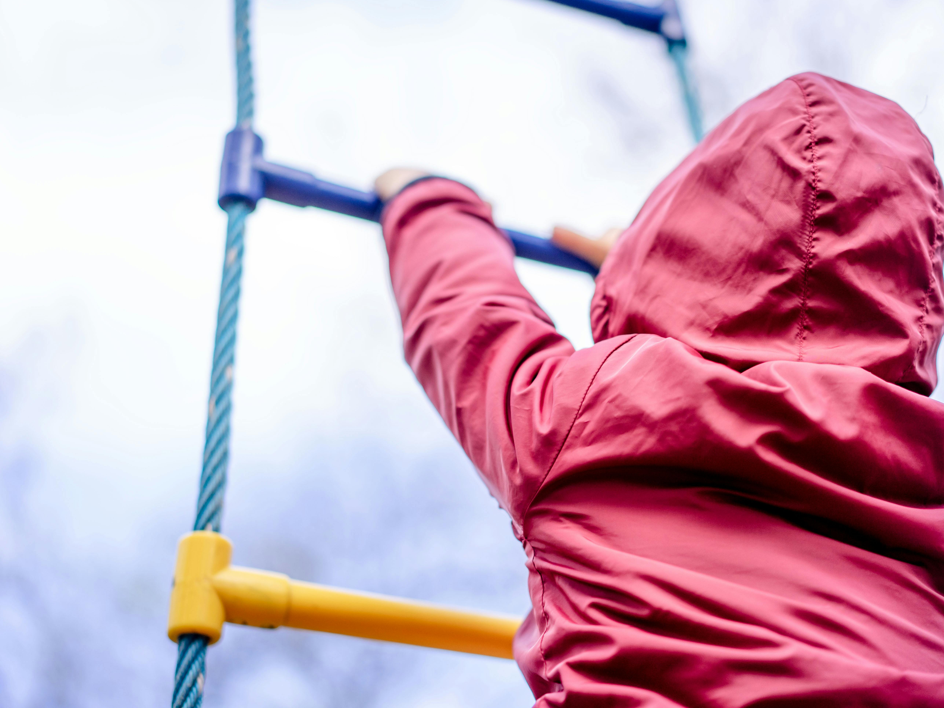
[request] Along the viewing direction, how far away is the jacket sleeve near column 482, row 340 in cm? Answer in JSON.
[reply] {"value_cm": 82.2}
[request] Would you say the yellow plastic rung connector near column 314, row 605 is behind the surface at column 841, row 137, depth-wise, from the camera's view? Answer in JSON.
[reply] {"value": true}
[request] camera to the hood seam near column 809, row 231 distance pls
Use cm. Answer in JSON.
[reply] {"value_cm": 73.8}
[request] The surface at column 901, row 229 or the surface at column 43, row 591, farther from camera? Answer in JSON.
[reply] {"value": "surface at column 43, row 591"}
